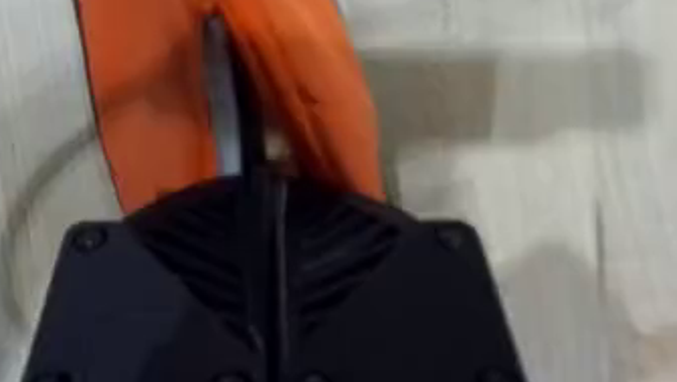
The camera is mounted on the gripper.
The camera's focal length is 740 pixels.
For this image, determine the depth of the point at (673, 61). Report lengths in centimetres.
27.8 centimetres

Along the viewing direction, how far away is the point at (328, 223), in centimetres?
16.7 centimetres

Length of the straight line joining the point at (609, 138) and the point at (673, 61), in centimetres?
3.6 centimetres

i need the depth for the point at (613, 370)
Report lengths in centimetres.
30.1 centimetres

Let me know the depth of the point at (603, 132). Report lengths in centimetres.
28.2 centimetres

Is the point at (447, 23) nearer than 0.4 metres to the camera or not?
Yes

